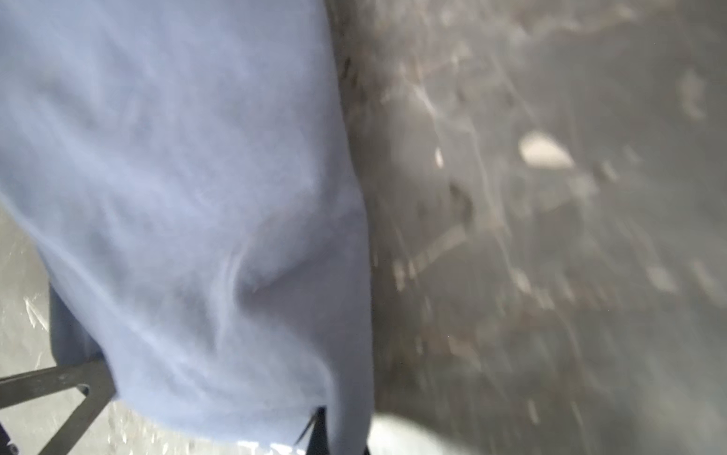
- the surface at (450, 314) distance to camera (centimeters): 8.5
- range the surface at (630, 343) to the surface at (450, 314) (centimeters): 3.7
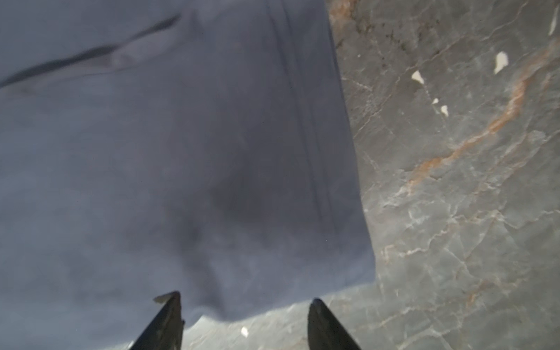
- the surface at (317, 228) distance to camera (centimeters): 15.0
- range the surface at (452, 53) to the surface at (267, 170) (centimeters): 12.2
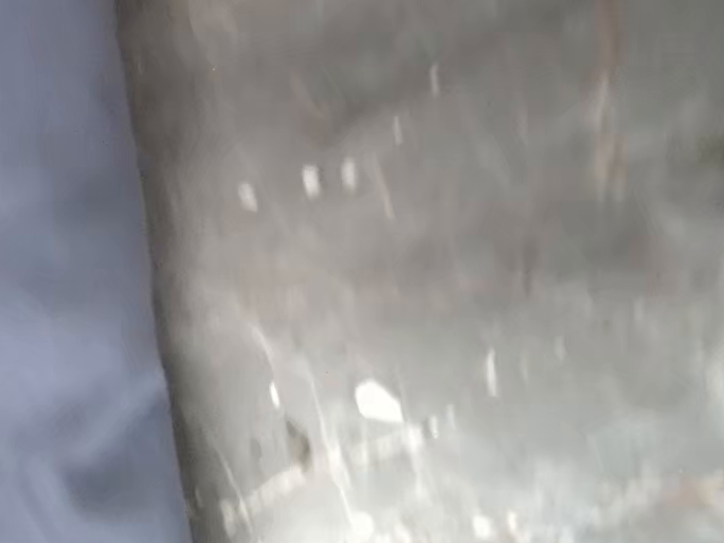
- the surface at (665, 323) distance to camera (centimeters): 16.3
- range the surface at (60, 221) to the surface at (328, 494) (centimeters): 8.3
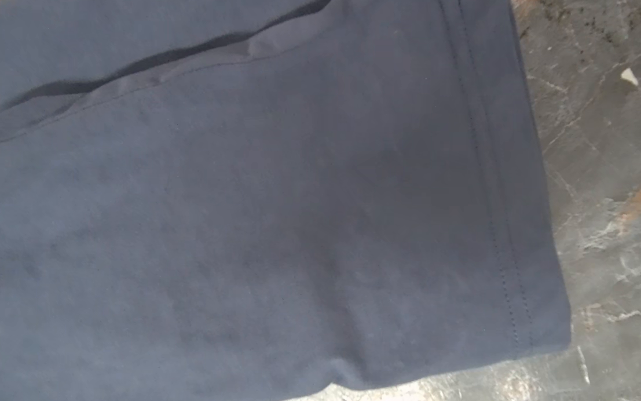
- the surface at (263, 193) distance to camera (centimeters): 18.1
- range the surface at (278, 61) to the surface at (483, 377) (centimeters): 16.5
